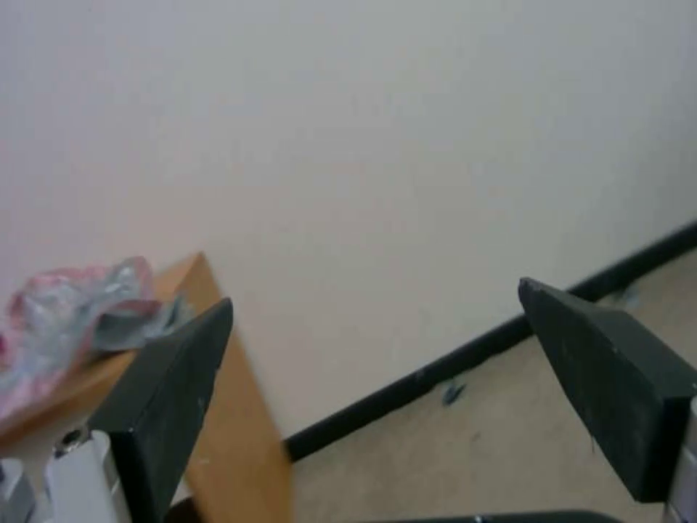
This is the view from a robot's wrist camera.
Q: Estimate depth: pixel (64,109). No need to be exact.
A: Approximately 64 cm.
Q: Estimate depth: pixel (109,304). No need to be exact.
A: Approximately 45 cm.
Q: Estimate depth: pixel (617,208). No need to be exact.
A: Approximately 89 cm.
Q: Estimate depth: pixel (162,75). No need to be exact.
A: Approximately 65 cm.
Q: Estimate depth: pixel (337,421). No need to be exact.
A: Approximately 88 cm.
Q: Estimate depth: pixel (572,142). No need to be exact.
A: Approximately 82 cm.
